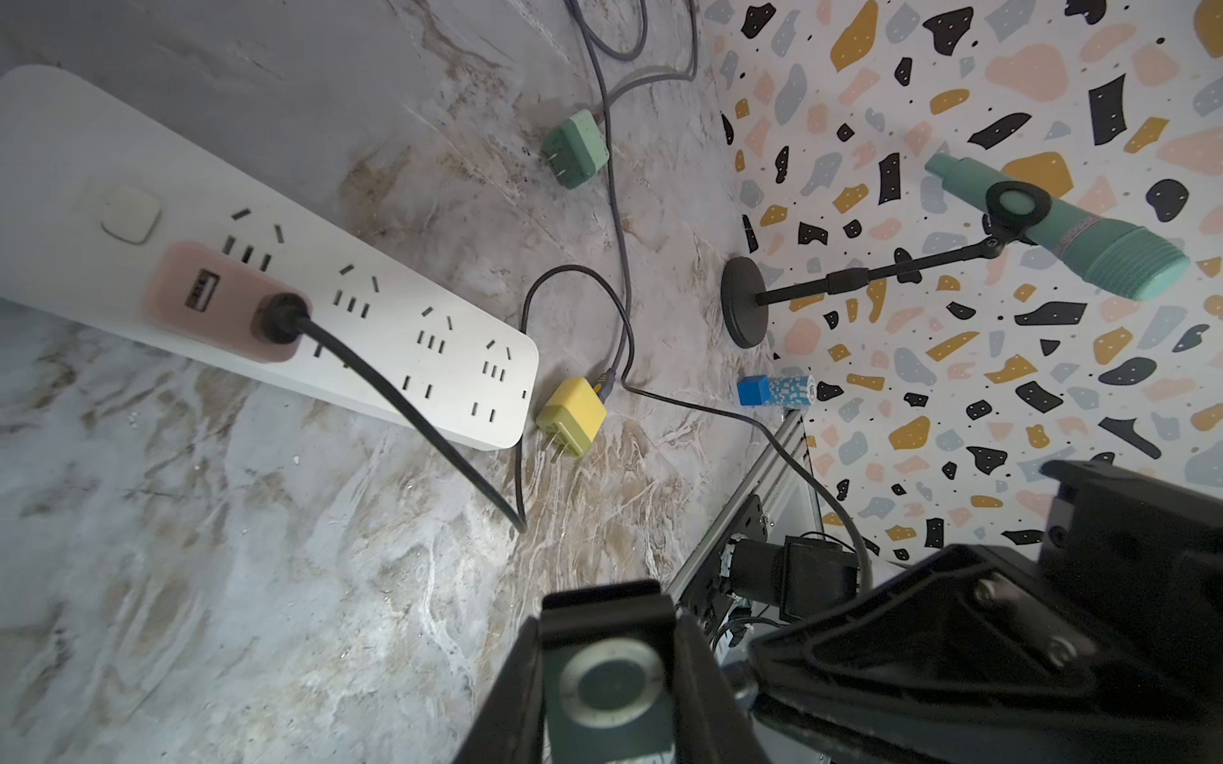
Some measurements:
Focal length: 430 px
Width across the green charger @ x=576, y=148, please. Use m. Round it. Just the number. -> 0.05
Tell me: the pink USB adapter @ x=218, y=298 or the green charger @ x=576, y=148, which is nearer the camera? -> pink USB adapter
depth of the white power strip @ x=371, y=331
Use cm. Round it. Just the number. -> 22
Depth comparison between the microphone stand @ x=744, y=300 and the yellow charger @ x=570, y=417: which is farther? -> microphone stand
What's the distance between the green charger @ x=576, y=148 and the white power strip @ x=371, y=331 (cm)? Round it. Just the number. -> 21
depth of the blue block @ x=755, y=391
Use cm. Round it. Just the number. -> 57
